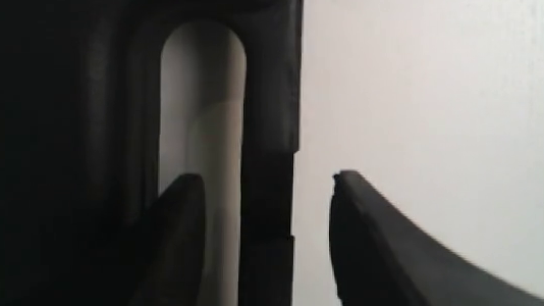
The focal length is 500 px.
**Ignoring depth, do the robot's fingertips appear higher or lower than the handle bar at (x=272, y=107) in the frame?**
Lower.

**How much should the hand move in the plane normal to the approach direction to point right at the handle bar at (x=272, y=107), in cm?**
Right 0.0 cm; up 3.3 cm.

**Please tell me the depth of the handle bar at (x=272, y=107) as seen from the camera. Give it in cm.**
10.5 cm.

